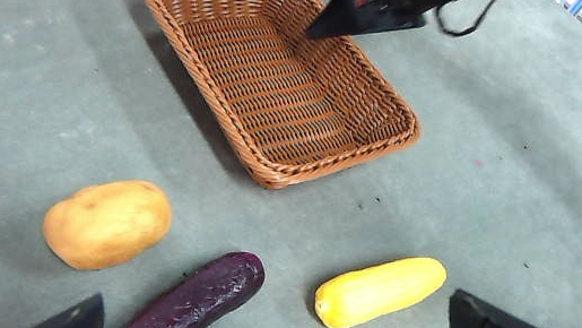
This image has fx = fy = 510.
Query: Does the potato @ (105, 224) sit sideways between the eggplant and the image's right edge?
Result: No.
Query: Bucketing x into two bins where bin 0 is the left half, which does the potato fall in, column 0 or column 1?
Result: Column 0.
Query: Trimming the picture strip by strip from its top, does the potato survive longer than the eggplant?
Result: No.
